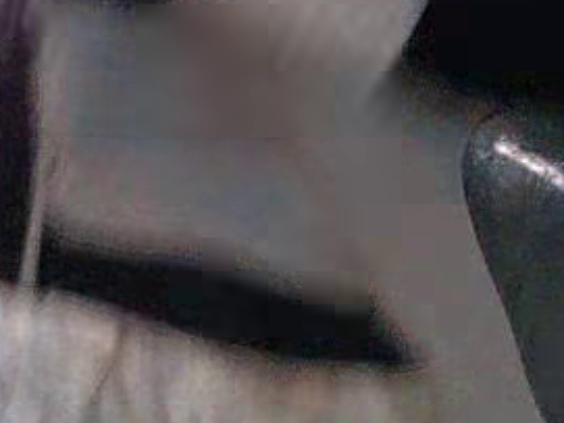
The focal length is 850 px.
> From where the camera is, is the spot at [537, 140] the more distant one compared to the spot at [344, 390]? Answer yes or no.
No.
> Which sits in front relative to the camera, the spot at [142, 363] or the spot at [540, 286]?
The spot at [540, 286] is closest.
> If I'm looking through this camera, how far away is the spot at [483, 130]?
Depth: 10.2 centimeters.
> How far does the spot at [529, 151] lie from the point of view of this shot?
I'd estimate 9.3 centimeters.
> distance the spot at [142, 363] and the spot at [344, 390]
Around 22.3 centimeters.
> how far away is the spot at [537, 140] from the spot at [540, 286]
That's roughly 1.5 centimeters.
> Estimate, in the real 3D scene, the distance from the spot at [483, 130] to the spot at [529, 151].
About 1.0 centimeters apart.
